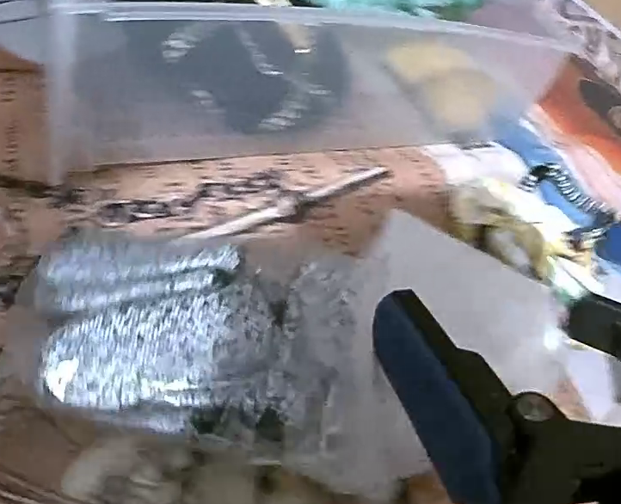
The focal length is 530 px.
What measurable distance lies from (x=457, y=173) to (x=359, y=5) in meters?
0.10

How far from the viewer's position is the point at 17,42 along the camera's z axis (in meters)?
0.20

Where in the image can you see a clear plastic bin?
(69, 77)

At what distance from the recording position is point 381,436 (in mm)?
138

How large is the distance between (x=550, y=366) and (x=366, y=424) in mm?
64

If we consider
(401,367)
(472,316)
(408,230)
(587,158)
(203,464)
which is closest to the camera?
(401,367)

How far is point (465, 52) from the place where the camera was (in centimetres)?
20.4

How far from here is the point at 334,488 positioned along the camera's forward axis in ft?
0.46

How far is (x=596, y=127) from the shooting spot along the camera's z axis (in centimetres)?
34.5

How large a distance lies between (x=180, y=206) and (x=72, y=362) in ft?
0.25

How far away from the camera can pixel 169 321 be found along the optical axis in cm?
13.3

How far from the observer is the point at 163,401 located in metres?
0.13

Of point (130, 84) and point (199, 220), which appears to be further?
point (199, 220)

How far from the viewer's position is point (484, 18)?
29.0 cm

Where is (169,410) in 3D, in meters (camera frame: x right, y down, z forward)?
(-0.034, 0.042, 0.129)

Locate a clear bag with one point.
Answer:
[155,335]

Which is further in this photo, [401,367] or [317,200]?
[317,200]

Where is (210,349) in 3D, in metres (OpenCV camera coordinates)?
(-0.025, 0.025, 0.132)

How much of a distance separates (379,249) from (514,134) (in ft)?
0.57
